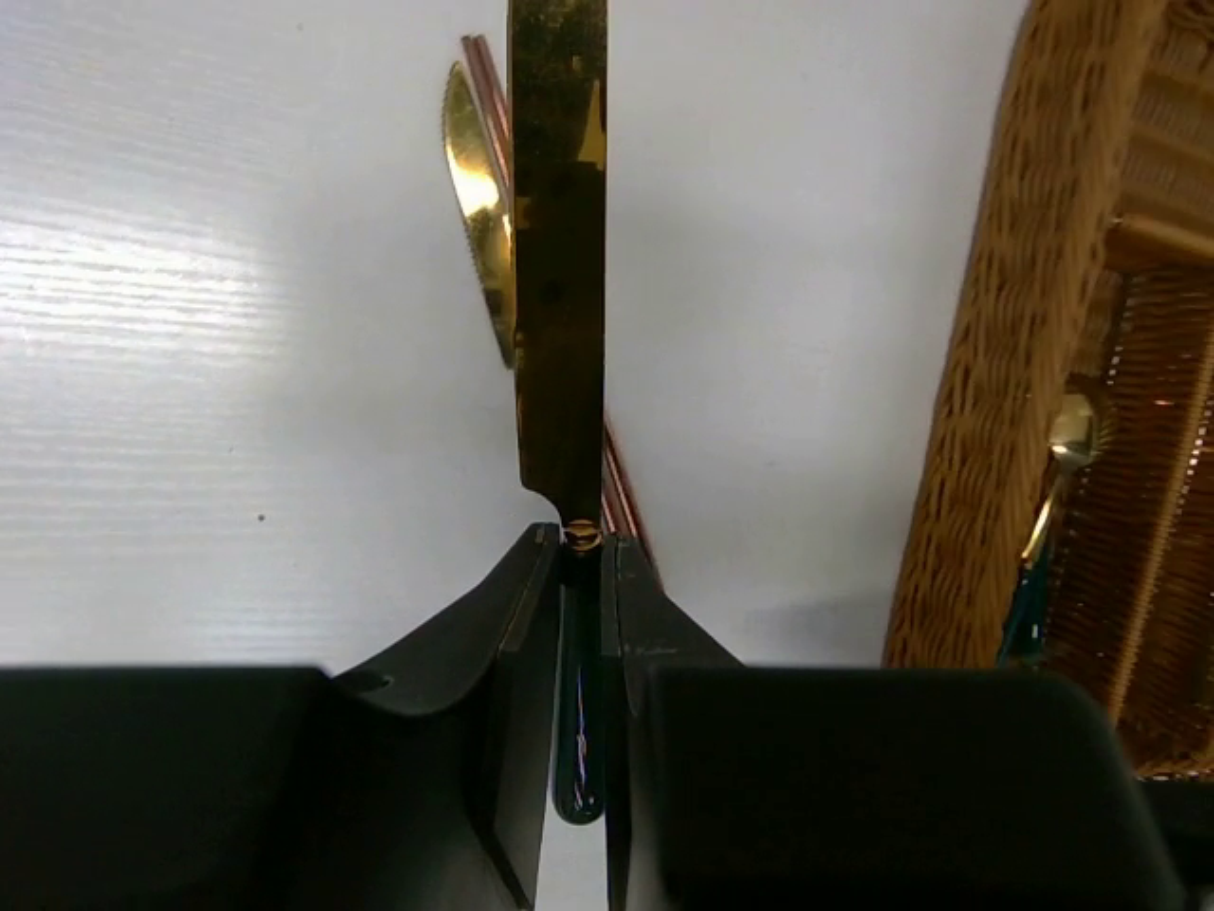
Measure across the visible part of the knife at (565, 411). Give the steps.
Real size ≈ 1.5 cm
Edges: (518, 411), (602, 411)
Size in pixels = 602 − 518 = 84 px
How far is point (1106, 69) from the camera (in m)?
0.284
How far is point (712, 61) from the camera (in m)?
0.282
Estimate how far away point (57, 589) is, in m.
0.240
